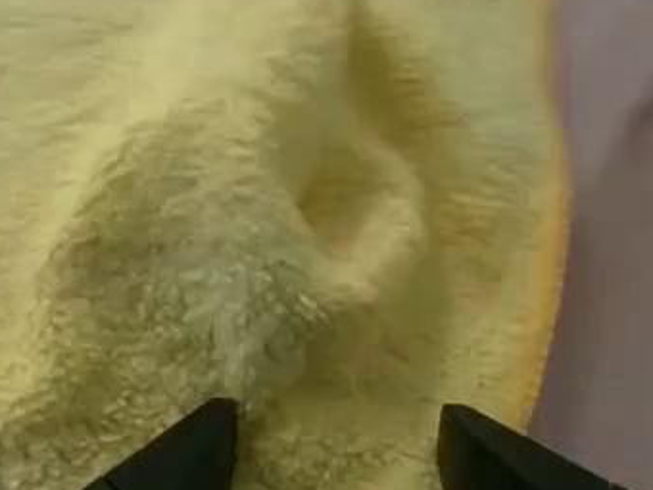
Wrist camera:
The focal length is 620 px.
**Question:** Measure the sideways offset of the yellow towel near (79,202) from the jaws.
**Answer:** Left 4.7 centimetres.

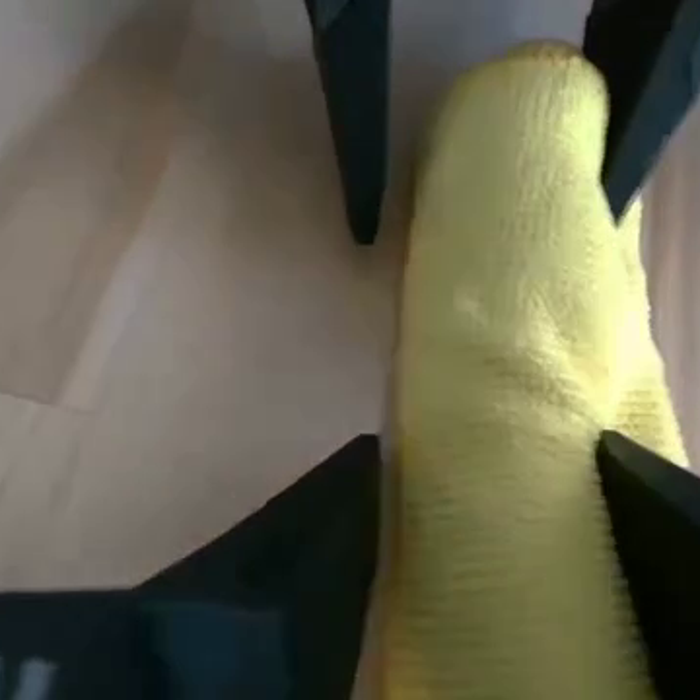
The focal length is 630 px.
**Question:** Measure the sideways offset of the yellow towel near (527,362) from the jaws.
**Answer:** Right 0.5 centimetres.

